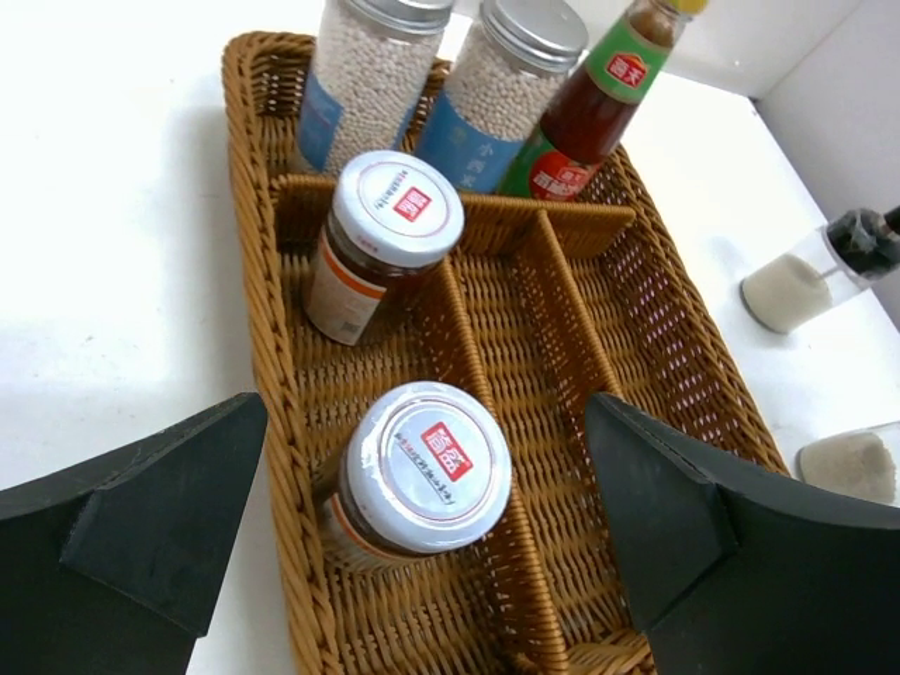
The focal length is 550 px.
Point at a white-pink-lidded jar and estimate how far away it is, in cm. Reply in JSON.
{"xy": [419, 481], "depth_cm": 19.0}
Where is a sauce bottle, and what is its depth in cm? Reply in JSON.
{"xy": [580, 130], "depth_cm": 33.0}
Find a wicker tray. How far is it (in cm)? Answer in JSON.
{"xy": [551, 329], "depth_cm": 35.3}
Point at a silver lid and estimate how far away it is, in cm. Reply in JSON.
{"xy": [542, 31], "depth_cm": 26.7}
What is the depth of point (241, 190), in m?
0.272
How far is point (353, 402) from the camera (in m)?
0.302
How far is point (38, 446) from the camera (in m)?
0.240
